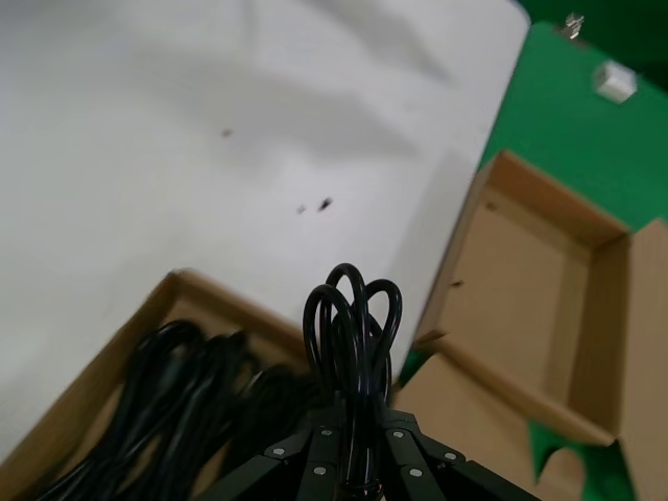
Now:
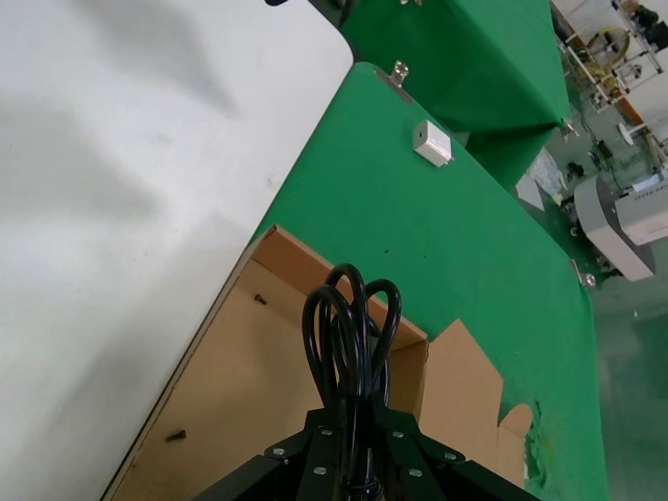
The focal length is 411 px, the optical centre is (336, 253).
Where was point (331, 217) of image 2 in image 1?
[531, 151]
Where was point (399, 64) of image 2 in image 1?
[572, 15]
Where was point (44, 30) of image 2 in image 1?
[336, 46]
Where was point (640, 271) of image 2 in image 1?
out of view
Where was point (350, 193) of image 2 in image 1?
[543, 131]
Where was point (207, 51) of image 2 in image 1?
[424, 39]
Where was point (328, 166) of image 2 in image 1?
[522, 112]
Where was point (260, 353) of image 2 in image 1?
[496, 241]
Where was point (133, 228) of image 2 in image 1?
[406, 161]
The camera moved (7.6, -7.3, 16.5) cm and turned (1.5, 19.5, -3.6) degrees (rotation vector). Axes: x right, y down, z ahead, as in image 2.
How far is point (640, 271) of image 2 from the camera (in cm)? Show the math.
Match in image 1: out of view, so can't triangulate
Depth by eye ≈ 278.9 cm
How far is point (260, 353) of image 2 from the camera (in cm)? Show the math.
Match in image 1: (496, 241)
Lens distortion: small
With the camera's turn undone = (496, 241) rotated by (-1.5, -19.5, 3.6) degrees = (349, 257)
Parallax in y = 257 − 353 = -96 px
Pixels from centre = 257 − 253 = 4 px
Depth = (focal length × move down − pixels from centre × move ahead) / parallax = (411 × (-7.3) − 4 × 16.5) / (-96) = (-3000.3 − 66) / (-96) = -3066.3 / (-96) = 31.9 cm
